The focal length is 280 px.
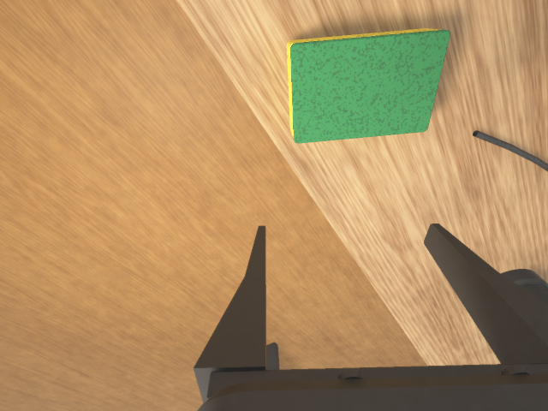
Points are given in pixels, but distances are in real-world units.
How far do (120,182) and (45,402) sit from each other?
193.3 cm

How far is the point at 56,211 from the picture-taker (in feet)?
3.508

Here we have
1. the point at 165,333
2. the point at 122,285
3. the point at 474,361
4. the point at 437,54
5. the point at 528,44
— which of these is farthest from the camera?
the point at 165,333

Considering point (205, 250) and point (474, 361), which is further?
point (205, 250)

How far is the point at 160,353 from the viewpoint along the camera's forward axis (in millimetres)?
1651

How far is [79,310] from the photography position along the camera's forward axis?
139.6 cm

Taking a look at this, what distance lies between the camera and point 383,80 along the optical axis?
0.685 ft

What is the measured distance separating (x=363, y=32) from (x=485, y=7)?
93 mm

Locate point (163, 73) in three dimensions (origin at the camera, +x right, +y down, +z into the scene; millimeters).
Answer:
(-324, -389, 828)

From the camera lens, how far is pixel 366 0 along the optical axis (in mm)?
208

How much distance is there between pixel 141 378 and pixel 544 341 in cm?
222.7

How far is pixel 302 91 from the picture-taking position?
21.0 centimetres

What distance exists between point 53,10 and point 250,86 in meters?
0.846

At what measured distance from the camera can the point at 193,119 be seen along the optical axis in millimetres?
908

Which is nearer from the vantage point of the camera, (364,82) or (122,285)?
(364,82)

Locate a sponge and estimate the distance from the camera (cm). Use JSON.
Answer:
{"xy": [364, 84], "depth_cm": 20.9}

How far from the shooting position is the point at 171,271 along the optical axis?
4.205 feet

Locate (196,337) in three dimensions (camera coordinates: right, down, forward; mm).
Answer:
(-437, 746, 1585)
